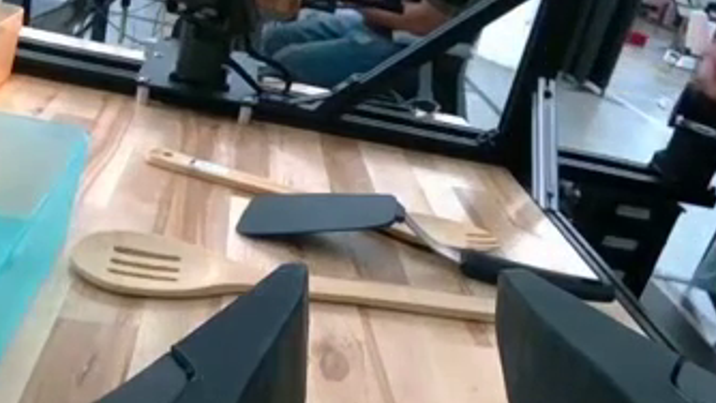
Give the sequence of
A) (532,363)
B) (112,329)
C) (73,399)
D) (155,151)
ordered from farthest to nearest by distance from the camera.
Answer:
1. (155,151)
2. (112,329)
3. (73,399)
4. (532,363)

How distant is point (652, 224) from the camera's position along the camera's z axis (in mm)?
790

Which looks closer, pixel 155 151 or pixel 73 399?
pixel 73 399

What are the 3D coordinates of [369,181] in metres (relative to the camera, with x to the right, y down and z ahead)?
(0.010, -0.018, 0.620)

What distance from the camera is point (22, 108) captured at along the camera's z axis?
589mm

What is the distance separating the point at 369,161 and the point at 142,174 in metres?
0.225

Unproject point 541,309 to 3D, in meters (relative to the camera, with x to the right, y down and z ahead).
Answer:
(0.023, 0.014, 0.090)

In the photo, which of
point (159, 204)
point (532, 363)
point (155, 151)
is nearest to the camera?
point (532, 363)

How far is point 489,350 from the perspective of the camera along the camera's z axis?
41.5cm

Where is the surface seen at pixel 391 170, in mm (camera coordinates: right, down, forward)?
(31, -29, 653)

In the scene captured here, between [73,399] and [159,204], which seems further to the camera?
[159,204]

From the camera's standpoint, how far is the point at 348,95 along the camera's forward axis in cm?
75.0

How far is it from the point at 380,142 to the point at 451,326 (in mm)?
350

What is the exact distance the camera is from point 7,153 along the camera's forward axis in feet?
1.432

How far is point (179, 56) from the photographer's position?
70.7 cm

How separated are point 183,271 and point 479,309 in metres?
0.186

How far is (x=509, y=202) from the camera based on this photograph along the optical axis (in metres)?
0.653

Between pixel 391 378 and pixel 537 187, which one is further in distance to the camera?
pixel 537 187

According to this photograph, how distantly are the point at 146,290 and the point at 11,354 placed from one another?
8.1 centimetres

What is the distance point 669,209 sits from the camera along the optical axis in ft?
2.541

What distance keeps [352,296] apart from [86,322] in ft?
0.503

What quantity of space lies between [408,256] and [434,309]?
7.1 cm

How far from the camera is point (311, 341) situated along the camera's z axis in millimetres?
385
